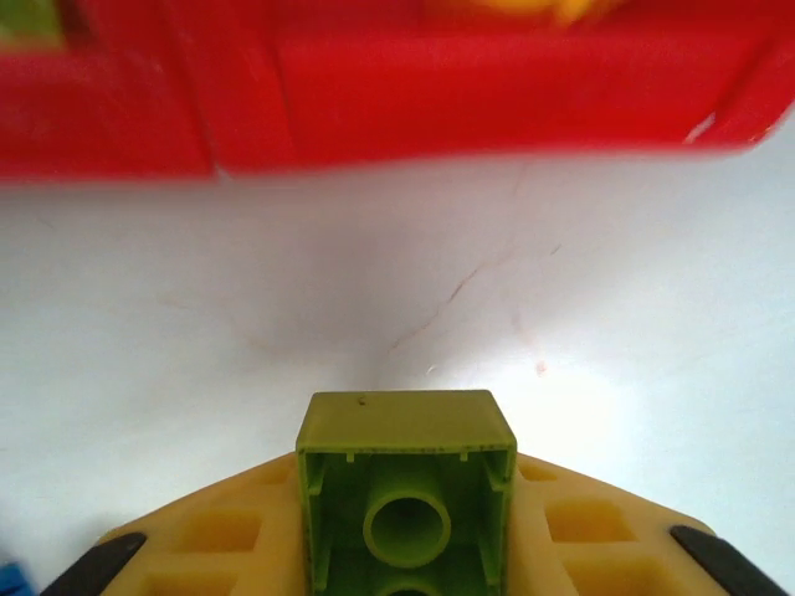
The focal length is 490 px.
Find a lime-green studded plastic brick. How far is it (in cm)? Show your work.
Position in the image: (406, 471)
Edges: (302, 493), (509, 493)
Apparent size = 509 - 302 = 207 px
True size ≈ 3.0 cm
Distance from the camera = focal length × true size / apparent size = 490 × 3.0 / 207 = 7.1 cm
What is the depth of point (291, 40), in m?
0.084
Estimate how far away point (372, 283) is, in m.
0.138
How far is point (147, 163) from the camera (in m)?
0.096
